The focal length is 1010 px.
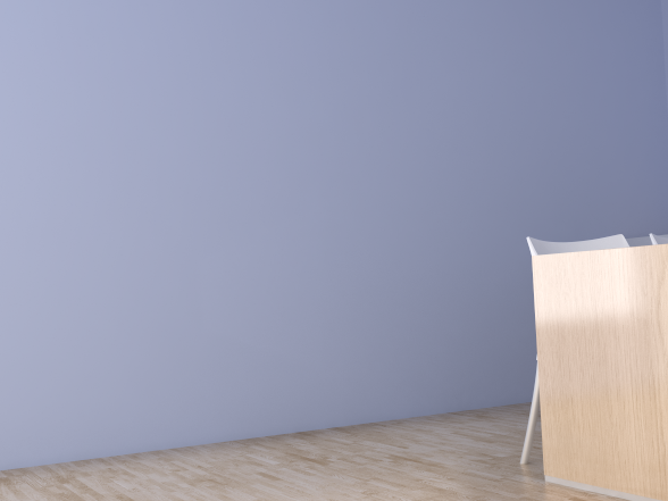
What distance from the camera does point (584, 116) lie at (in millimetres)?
5496

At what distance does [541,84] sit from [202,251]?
6.91 feet

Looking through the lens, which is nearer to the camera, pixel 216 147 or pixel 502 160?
pixel 216 147

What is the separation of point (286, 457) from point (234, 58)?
5.98 ft

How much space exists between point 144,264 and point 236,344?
55 centimetres

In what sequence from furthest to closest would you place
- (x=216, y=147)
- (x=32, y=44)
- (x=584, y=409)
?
1. (x=216, y=147)
2. (x=32, y=44)
3. (x=584, y=409)

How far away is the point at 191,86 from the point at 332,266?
104 centimetres

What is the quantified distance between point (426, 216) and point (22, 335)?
1989 millimetres

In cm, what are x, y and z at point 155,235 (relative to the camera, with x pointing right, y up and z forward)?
(-77, 6, 441)

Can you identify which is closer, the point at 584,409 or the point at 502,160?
the point at 584,409

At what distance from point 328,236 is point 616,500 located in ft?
7.42

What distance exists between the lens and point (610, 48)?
5.61m

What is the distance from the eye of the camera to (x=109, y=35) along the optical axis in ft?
14.3

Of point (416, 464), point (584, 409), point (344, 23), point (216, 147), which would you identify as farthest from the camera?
point (344, 23)

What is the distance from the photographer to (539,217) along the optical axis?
5.32 metres

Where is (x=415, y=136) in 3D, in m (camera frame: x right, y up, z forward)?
(0.41, 0.56, 5.01)

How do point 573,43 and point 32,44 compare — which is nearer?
point 32,44

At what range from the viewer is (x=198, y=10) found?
4.55 meters

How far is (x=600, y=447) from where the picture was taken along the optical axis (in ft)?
9.54

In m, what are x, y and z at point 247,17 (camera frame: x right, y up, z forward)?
(-0.39, 1.06, 4.65)

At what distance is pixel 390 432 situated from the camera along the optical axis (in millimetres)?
4451

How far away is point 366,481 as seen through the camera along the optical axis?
3.35m

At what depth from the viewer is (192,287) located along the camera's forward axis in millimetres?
4463
